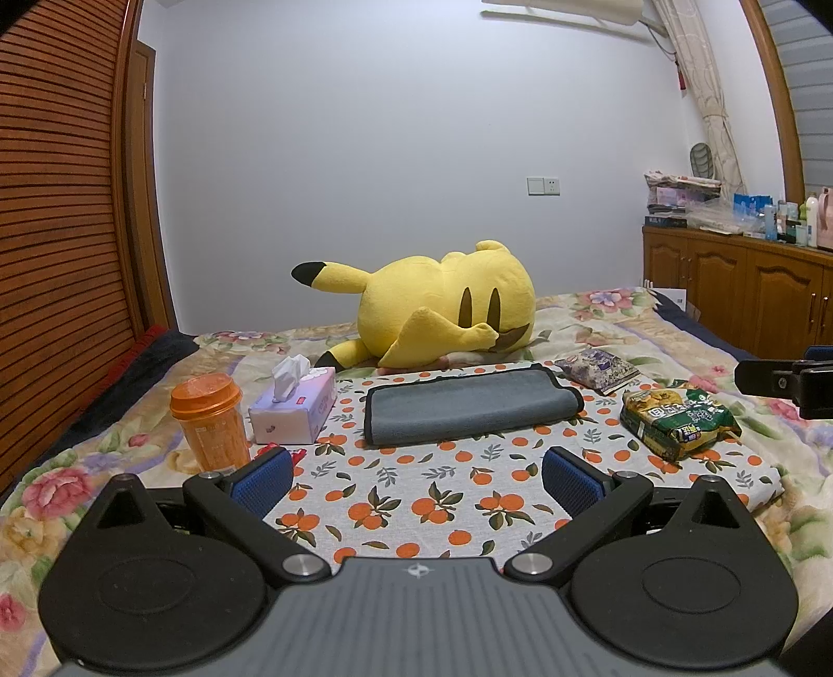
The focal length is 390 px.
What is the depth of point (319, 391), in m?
0.539
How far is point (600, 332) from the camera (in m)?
0.893
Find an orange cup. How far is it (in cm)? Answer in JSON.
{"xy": [210, 422], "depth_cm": 34.2}
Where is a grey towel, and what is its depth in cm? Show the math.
Position in the image: (470, 403)
Opposite edges: (363, 419), (578, 391)
Size in the image = √((578 - 363)² + (419 - 391)²) = 217 px
Physical size ≈ 30.3 cm
Depth = focal length × physical size / size in the image = 390 × 30.3 / 217 = 54.5 cm
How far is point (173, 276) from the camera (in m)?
1.722
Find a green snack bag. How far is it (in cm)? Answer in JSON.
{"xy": [676, 416], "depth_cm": 40.0}
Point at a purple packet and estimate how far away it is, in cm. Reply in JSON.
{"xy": [599, 367], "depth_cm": 59.3}
